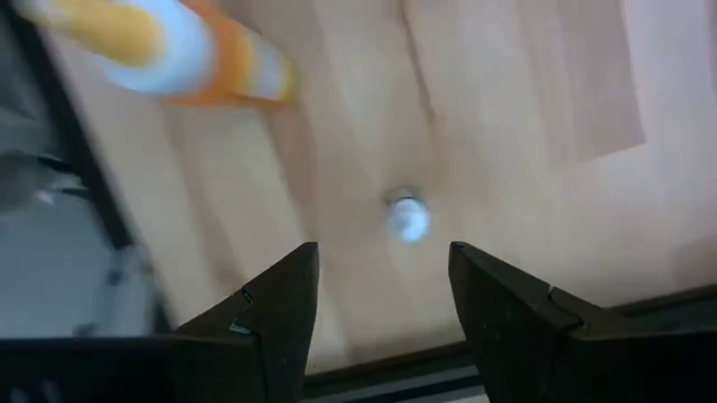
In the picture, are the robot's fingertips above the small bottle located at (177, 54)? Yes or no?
No
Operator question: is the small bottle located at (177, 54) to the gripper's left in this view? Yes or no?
Yes
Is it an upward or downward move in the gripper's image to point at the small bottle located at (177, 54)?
Up
